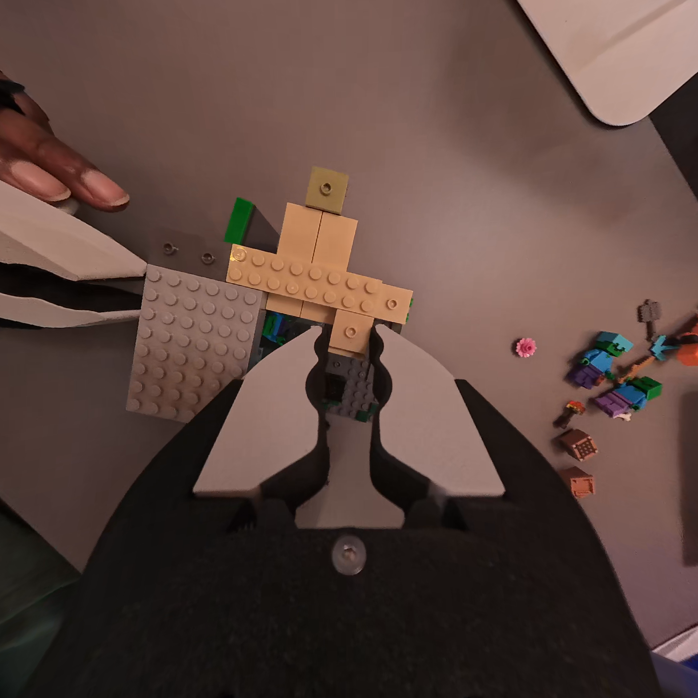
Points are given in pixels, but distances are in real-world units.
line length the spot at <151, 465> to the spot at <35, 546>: 12 inches
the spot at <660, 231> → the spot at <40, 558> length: 21 inches
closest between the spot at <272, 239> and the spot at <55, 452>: the spot at <272, 239>
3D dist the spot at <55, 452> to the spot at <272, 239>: 10 inches
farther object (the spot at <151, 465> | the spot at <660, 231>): the spot at <660, 231>
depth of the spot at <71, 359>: 9 inches
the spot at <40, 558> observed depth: 9 inches
